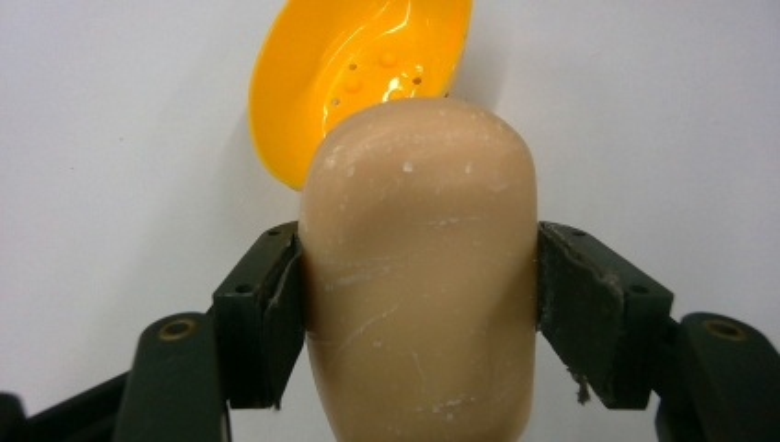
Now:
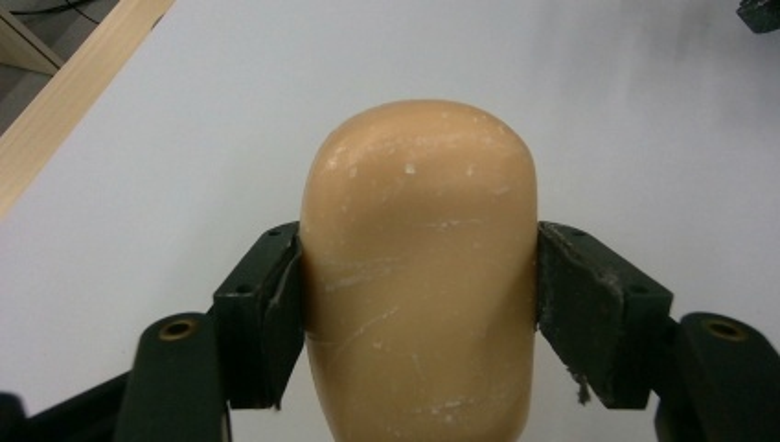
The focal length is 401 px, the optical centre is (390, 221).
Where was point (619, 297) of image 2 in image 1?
on the gripper
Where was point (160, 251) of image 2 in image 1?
[107, 82]
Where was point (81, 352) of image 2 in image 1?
[19, 175]
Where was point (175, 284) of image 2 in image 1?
[121, 113]
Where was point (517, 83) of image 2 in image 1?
out of view
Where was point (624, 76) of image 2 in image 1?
out of view
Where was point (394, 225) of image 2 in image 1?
moved
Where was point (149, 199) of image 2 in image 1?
[96, 34]
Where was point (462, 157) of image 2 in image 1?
moved
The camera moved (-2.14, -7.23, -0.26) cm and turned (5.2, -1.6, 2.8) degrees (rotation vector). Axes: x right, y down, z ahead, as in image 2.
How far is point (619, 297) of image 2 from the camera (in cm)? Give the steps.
Match in image 1: it moves with the camera, so can't triangulate
Depth by eye ≈ 6.9 cm
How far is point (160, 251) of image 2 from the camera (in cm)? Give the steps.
Match in image 1: (107, 82)
Lens distortion: small
Corrected for the turn = (107, 82) rotated by (-5.2, 1.6, -2.8) degrees = (125, 137)
Parallax in y = 137 - 251 = -114 px
Pixels from centre = 137 - 221 = -84 px
Depth = (focal length · move down - pixels from centre · move ahead) / parallax = (401 · (-7.23) - (-84) · (-0.26)) / (-114) = (-2899.23 - 21.84) / (-114) = -2921.07 / (-114) = 25.6 cm
